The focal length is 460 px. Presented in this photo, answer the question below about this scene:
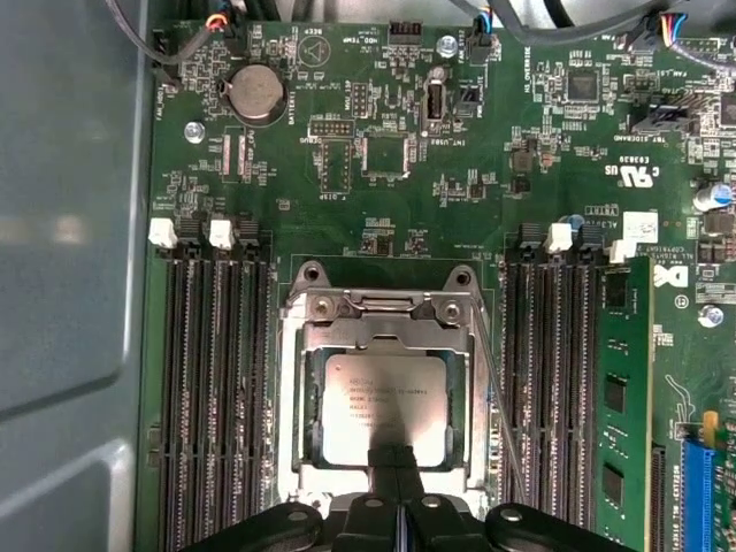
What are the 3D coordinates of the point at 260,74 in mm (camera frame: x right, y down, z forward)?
(-39, -76, 166)

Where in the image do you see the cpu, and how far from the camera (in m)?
[380,403], 0.161 m

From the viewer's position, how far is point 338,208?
0.170 meters

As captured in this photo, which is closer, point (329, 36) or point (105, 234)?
point (105, 234)

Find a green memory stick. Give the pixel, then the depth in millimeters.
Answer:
(621,403), 147 millimeters

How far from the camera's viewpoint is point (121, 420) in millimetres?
159

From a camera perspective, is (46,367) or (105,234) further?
(105,234)

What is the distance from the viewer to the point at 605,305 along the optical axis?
0.520 feet

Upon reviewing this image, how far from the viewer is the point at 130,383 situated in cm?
16.3

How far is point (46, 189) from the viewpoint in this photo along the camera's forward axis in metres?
0.121

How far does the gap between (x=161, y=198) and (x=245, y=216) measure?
0.033 metres

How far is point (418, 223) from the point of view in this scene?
17.0cm

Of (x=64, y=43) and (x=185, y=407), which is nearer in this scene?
(x=64, y=43)

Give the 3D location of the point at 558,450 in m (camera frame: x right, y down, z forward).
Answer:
(0.070, 0.061, 0.164)

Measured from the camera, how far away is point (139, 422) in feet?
0.552

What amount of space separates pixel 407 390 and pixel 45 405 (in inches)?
4.30

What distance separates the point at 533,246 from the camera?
155 mm

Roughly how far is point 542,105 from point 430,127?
0.044 metres

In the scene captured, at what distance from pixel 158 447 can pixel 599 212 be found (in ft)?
0.610
